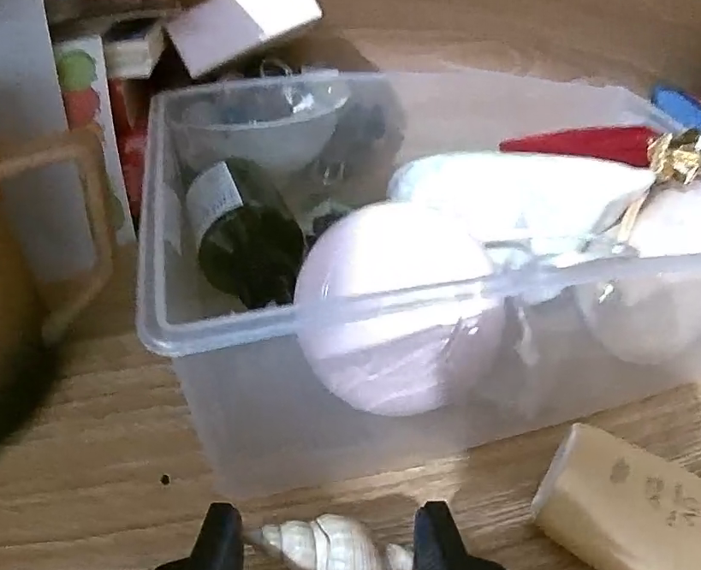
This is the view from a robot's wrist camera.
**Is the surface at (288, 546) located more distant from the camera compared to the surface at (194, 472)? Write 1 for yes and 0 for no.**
0

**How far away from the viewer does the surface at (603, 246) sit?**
Its depth is about 0.169m.

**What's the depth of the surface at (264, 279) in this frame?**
0.196m.

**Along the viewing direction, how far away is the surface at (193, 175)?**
Approximately 0.238m.

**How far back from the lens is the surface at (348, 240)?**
That's 0.151m.

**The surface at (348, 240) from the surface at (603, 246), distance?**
Just about 0.090m.

